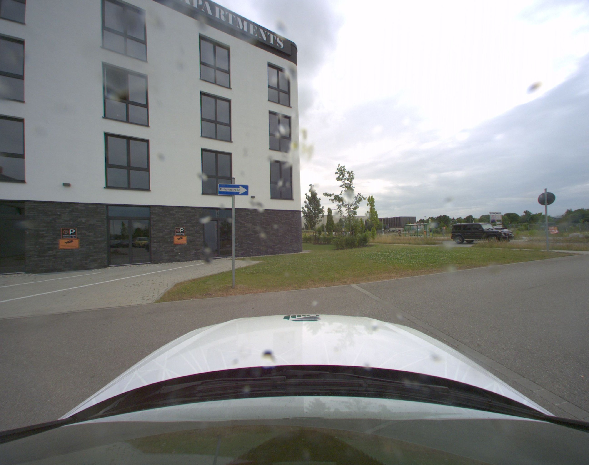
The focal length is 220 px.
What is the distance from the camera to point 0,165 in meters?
8.65

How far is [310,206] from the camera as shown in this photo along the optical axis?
25210 millimetres

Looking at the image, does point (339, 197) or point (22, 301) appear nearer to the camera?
point (22, 301)

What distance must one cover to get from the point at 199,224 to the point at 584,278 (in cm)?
1430

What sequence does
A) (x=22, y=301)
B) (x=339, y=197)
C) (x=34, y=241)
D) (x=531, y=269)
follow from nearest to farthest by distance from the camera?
(x=22, y=301) < (x=531, y=269) < (x=34, y=241) < (x=339, y=197)

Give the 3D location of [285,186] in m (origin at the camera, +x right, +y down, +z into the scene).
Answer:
(-0.94, -3.04, 15.33)

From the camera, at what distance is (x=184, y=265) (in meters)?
10.4

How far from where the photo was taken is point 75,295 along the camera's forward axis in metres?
5.54

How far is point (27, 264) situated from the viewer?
8.86 m

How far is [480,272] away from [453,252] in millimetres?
4950

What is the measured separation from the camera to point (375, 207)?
94.8ft

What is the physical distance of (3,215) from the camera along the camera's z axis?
8.57 meters

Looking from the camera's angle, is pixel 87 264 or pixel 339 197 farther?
pixel 339 197

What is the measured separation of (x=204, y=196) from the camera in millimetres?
12218

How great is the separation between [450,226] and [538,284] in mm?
19794

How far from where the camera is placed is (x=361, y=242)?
17.7 meters

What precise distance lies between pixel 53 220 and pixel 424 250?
17.7 metres

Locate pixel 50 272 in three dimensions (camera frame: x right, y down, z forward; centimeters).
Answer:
(-1024, 167, 908)

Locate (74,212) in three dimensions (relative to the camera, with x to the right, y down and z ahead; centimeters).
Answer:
(-968, -78, 952)

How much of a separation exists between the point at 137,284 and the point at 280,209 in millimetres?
9268

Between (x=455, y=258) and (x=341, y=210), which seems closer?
(x=455, y=258)

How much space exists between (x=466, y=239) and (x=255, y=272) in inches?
861

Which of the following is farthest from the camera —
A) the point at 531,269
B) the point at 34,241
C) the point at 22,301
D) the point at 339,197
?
the point at 339,197
